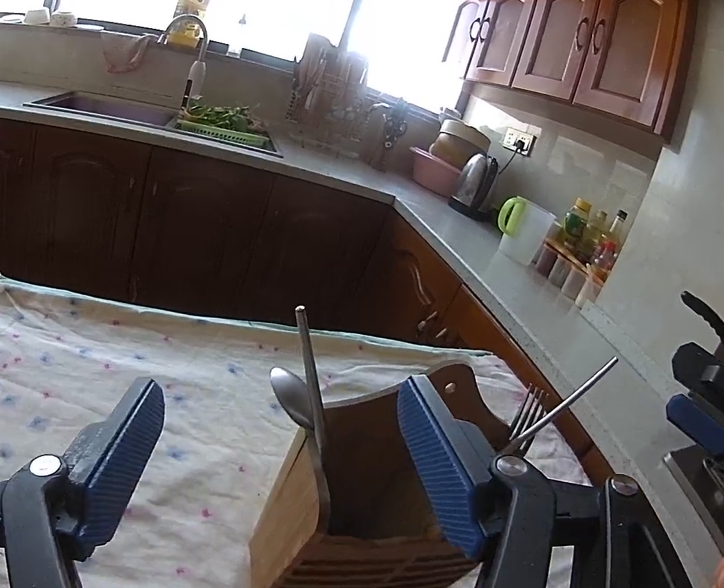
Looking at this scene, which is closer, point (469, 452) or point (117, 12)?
point (469, 452)

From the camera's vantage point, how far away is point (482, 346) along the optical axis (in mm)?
798

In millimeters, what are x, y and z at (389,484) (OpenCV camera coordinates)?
(21, 115, 241)

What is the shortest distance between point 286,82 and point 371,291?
873 millimetres

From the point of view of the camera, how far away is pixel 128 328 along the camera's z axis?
1.299 feet

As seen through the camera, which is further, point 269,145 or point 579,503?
point 269,145

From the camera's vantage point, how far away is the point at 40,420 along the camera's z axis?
25.7 cm

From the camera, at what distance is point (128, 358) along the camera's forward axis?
0.364m

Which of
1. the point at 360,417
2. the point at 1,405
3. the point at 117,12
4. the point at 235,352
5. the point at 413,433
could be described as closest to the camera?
the point at 413,433

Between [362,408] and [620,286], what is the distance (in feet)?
2.871

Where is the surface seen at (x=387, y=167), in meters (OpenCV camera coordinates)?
(0.109, -0.495, 1.625)

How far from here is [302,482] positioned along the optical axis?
196mm

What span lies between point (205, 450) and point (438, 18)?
1.991 m

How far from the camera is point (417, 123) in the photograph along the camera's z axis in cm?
163.2

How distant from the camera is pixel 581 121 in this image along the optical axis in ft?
3.674

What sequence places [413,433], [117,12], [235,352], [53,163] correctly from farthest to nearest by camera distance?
[117,12] > [53,163] > [235,352] > [413,433]

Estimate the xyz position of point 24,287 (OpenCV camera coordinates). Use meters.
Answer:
(-0.362, -0.003, 0.354)

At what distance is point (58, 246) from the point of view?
1021 millimetres

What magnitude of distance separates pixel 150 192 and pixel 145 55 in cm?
67.8

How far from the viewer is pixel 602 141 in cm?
117.9

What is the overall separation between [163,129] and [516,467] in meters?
1.217

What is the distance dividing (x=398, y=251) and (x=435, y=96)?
1093 mm
